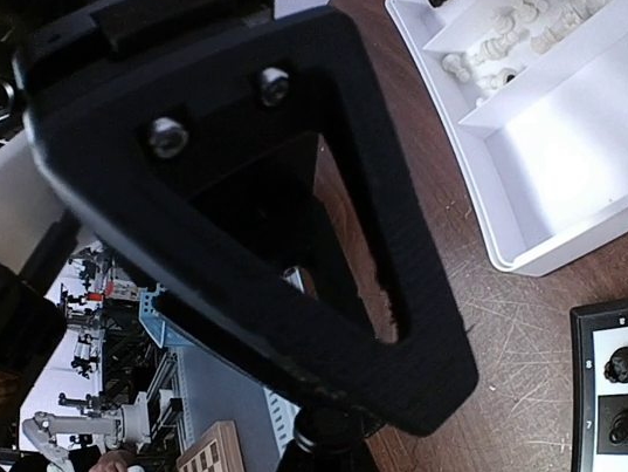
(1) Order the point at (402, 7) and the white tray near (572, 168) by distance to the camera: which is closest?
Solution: The white tray near (572, 168), I think.
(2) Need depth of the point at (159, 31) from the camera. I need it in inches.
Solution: Its depth is about 2.5 in.
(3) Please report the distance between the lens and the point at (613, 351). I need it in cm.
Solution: Approximately 15.0 cm.
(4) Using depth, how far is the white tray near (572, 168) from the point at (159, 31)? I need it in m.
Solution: About 0.224 m apart.
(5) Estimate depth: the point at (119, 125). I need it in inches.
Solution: The point at (119, 125) sits about 2.2 in away.
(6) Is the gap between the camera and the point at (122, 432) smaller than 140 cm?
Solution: Yes.
